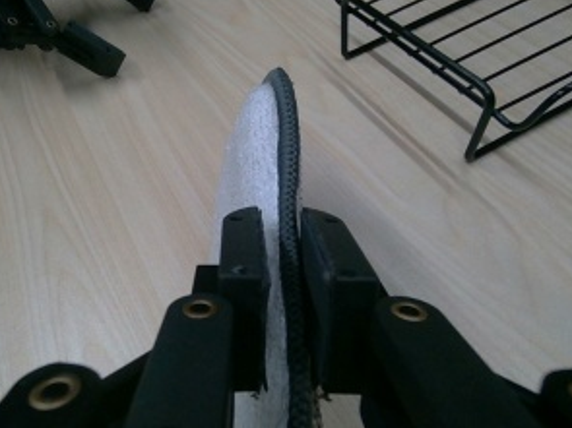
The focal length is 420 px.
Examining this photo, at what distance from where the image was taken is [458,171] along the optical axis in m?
0.220

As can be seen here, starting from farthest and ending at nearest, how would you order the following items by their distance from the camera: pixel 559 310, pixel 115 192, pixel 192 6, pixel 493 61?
pixel 192 6 > pixel 493 61 > pixel 115 192 > pixel 559 310

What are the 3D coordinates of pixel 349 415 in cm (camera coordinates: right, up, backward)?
(2.3, -7.5, -15.9)

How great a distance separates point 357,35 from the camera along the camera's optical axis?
0.287 metres

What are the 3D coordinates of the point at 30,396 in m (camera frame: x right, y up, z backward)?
(-0.033, -0.024, -0.051)

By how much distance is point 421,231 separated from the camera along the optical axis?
203 millimetres

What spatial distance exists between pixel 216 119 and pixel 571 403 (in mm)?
228

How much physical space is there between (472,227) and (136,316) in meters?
0.159

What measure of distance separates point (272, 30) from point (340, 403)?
0.810 ft

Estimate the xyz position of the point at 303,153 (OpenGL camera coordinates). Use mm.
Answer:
(9, 33, -234)

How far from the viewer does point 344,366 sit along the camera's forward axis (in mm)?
77

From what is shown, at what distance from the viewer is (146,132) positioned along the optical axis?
0.830 ft

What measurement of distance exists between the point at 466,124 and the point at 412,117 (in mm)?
28

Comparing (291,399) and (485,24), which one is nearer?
(291,399)

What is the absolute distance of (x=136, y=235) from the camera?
21.1cm

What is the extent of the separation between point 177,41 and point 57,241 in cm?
17.4

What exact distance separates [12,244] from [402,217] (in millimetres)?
203

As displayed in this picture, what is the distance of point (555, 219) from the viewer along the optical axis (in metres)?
0.202

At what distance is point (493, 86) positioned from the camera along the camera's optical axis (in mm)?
252

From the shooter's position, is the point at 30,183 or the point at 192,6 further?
the point at 192,6

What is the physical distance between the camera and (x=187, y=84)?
10.80 inches

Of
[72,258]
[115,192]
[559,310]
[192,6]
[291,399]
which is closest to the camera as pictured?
[291,399]

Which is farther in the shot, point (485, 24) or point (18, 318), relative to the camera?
point (485, 24)
